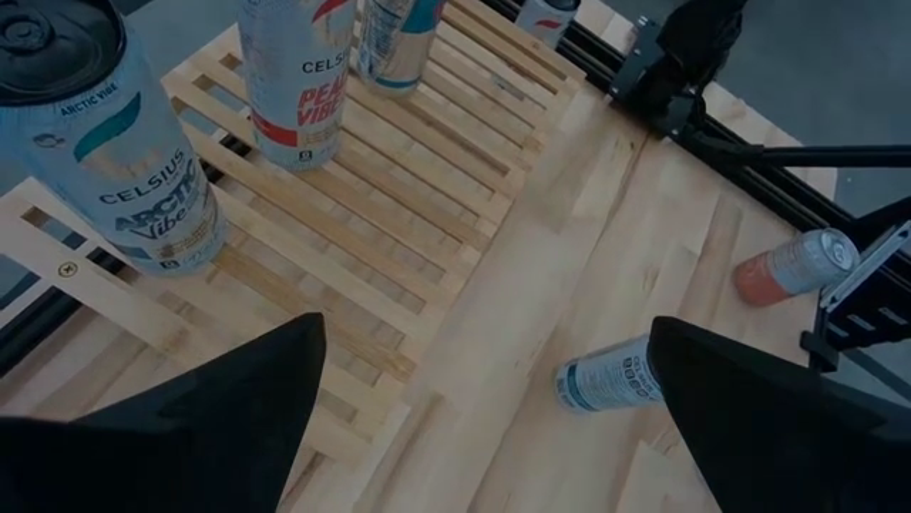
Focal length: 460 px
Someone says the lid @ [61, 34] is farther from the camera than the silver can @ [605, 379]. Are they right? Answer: no
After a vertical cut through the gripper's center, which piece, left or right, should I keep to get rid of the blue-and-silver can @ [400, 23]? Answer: right
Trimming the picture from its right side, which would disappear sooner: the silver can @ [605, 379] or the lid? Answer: the silver can
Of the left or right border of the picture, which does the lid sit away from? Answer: right
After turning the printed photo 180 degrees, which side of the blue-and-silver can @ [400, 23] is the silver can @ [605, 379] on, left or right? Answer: left
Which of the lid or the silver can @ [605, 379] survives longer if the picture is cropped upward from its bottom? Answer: the lid
